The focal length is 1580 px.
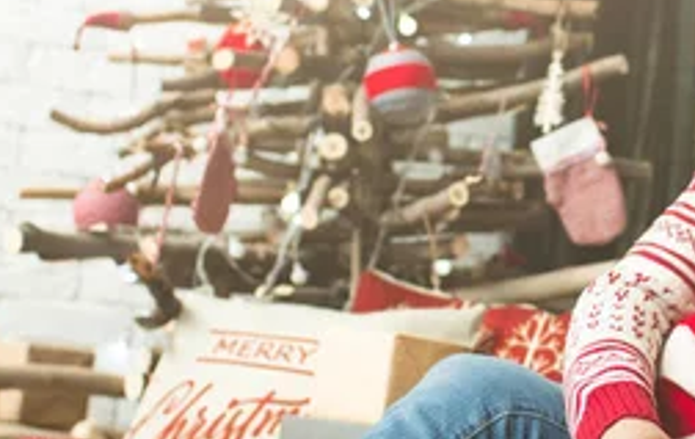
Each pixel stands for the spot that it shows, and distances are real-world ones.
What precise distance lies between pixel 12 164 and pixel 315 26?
119cm

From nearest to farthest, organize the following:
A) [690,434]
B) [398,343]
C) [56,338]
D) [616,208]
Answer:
[690,434]
[398,343]
[616,208]
[56,338]

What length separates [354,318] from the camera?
240 cm

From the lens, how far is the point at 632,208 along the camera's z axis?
340 cm

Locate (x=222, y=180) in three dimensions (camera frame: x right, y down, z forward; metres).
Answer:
(-0.21, -0.06, 2.68)

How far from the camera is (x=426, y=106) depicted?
2.69m

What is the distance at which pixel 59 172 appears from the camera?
3.84m

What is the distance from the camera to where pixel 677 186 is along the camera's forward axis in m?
3.40

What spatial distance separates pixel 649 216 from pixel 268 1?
1060mm

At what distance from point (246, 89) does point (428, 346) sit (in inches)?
34.5

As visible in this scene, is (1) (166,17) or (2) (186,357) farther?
(1) (166,17)

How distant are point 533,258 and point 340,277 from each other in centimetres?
54

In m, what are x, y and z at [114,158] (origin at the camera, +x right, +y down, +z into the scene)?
(-0.55, -0.14, 3.83)

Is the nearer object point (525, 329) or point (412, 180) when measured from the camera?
point (525, 329)

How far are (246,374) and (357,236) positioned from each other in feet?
2.14

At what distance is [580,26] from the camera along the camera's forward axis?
3450mm

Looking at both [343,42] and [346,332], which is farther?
[343,42]

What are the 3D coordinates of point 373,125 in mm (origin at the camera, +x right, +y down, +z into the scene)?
(48, -168, 2840)

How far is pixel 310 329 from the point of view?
2.32 metres

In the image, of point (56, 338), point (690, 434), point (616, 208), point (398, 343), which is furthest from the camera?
point (56, 338)

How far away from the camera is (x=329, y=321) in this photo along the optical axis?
2361 mm

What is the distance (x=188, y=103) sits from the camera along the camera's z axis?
3.11m

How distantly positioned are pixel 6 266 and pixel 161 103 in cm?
89
